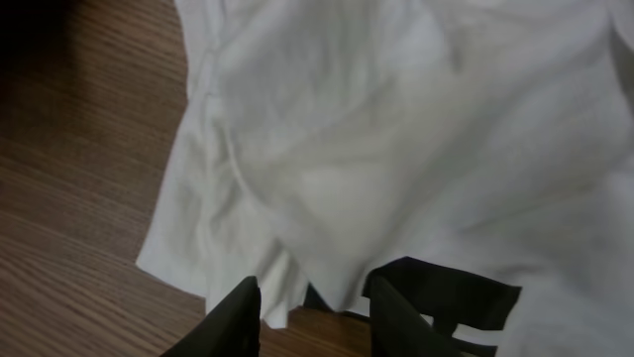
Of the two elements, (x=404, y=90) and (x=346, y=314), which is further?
(x=346, y=314)

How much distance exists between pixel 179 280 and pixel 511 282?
149 mm

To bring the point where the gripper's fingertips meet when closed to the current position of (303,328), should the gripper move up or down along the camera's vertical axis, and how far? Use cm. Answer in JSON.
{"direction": "down", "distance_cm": 3.7}

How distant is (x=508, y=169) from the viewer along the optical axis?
0.123m

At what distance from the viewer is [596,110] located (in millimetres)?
116

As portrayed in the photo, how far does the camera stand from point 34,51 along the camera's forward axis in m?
0.144

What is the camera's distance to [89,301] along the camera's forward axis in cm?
16.6

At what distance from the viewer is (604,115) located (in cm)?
11.6

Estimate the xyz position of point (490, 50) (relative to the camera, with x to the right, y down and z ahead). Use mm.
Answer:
(63, -47, 116)

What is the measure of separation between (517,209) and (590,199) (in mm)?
27

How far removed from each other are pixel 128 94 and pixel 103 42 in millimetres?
24

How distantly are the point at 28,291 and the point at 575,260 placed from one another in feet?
0.861

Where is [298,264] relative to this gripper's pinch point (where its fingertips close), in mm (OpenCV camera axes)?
(-7, 3, 45)

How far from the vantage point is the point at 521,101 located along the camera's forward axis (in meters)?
0.119

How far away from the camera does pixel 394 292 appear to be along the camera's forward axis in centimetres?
8.1

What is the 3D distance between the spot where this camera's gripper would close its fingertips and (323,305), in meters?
0.058

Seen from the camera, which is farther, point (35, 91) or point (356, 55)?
point (35, 91)

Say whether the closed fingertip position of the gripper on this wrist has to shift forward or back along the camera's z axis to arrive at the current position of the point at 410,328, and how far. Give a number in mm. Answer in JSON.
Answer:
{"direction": "back", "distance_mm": 31}

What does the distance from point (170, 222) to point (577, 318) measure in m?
0.181

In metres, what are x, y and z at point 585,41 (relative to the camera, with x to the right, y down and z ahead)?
(0.094, -0.049, 0.112)

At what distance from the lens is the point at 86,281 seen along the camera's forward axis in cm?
16.4

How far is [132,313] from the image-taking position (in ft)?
0.537

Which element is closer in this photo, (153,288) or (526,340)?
(526,340)

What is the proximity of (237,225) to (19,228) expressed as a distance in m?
0.119

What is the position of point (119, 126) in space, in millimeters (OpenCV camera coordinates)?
(-90, -24, 145)
